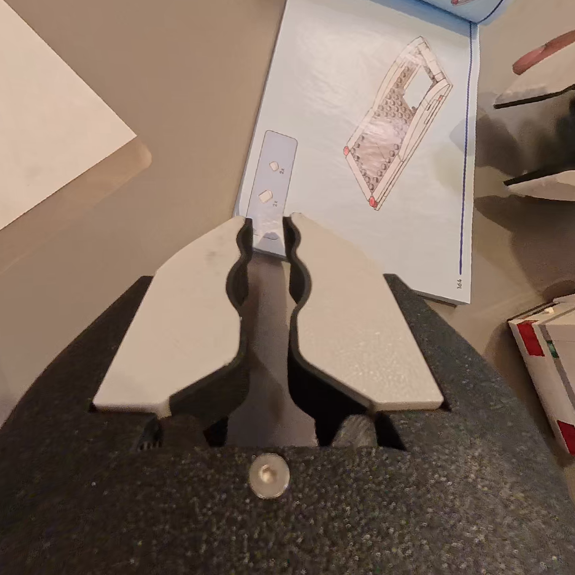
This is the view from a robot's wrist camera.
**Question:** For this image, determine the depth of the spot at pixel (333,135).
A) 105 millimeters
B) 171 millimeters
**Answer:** B

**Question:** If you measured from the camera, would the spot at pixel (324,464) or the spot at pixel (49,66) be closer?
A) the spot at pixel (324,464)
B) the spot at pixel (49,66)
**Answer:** A

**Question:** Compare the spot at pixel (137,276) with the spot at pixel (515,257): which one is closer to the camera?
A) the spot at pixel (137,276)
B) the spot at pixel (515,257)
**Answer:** A

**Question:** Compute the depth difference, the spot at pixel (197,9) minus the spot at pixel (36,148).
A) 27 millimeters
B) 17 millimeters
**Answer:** A

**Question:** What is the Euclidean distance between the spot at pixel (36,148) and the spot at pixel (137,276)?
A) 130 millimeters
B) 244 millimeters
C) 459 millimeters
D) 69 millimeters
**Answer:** D

